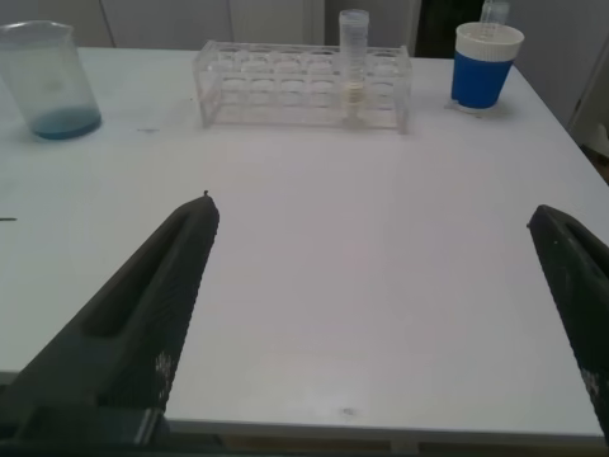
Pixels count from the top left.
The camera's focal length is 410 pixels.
lens-to-point (12, 364) distance - 27.3 cm
more remote of point (245, 278) and point (338, 66) - point (338, 66)
point (533, 81) range from camera - 146.4 cm
point (37, 260) z distance from camera - 34.0 cm
